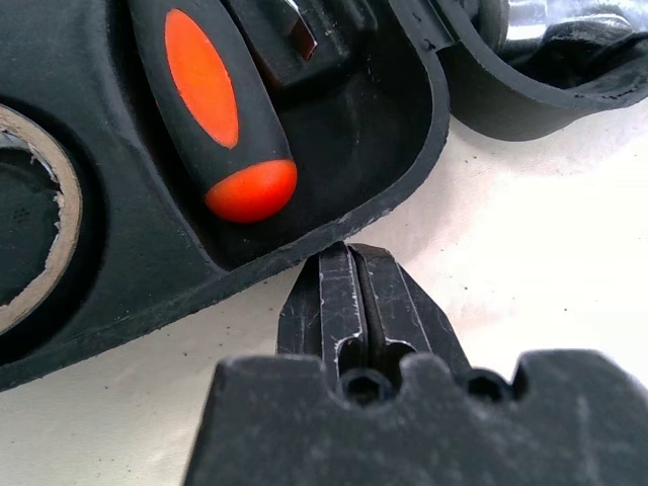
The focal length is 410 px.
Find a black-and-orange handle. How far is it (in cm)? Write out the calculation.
Pixel: (215, 105)
Endpoints: (165, 123), (261, 81)
Size in the image = sqrt((261 - 165)**2 + (123 - 81)**2) = 105 px
Actual size ~ 2.5 cm
Distance = focal length * actual size / size in the image = 410 * 2.5 / 105 = 9.8 cm
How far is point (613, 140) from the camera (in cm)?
13.1
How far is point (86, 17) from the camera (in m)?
0.100
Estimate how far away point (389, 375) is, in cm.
6.5
